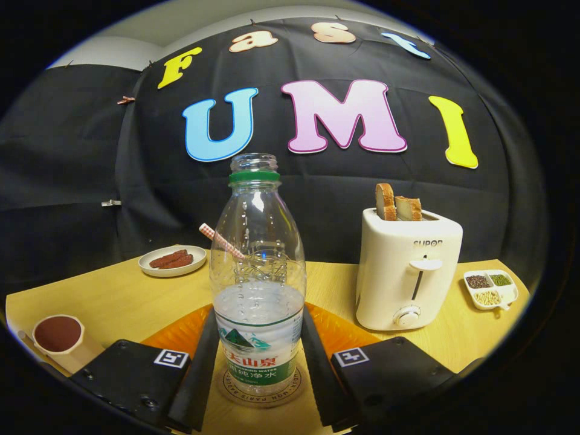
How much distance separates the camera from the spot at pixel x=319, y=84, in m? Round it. 0.46
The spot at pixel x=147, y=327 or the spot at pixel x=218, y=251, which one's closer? spot at pixel x=218, y=251
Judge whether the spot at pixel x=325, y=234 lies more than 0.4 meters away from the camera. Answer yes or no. Yes.
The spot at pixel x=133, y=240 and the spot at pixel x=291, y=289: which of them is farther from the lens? spot at pixel x=133, y=240
